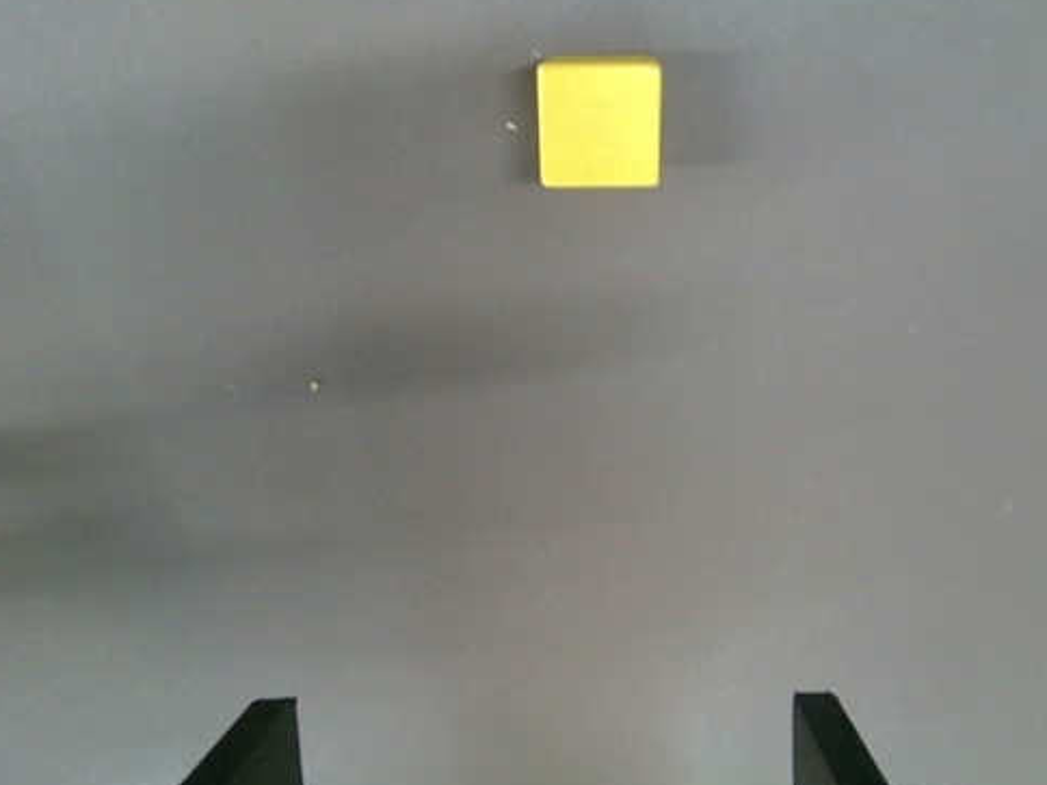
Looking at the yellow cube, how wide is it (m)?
My estimate is 0.049 m.
